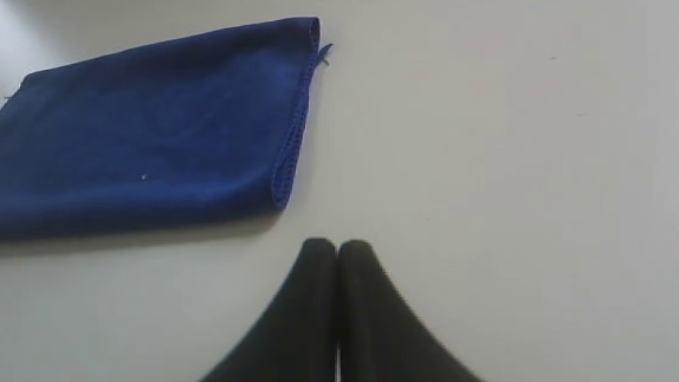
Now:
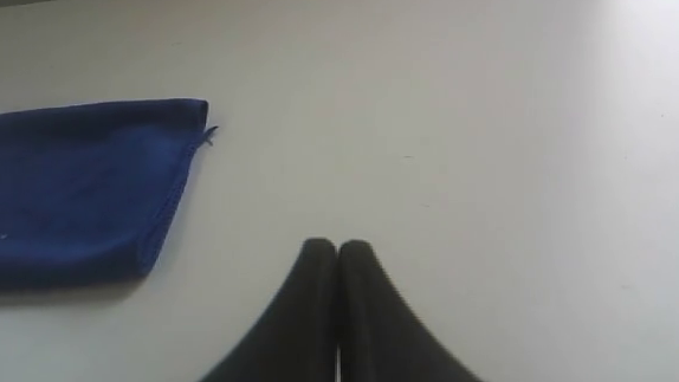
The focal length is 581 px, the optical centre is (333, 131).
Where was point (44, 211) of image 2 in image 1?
[176, 148]
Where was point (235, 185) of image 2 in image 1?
[359, 107]
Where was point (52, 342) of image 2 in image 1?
[202, 279]
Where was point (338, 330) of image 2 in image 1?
on the gripper
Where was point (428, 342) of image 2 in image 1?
on the gripper
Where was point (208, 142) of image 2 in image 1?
[324, 62]
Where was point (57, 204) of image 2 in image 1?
[187, 140]
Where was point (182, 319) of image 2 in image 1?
hidden
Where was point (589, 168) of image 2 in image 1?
out of view
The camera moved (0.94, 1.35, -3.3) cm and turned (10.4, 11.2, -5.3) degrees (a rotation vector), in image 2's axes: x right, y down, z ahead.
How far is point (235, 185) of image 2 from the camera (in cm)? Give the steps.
Match in image 1: (359, 107)
Lens distortion: small
Without the rotation = (359, 107) rotated by (-10.4, -11.2, 5.3) degrees = (241, 211)
Parallax in y = 211 - 185 = 26 px
Pixels from centre = 211 - 131 = 80 px
Depth = (focal length × move down - pixels from centre × move ahead) / parallax = (581 × 1.35 - 80 × (-3.3)) / 26 = (784.35 - (-264)) / 26 = 1048.35 / 26 = 40.3 cm
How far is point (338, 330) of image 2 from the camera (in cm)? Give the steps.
Match in image 1: it moves with the camera, so can't triangulate
Depth ≈ 9.8 cm
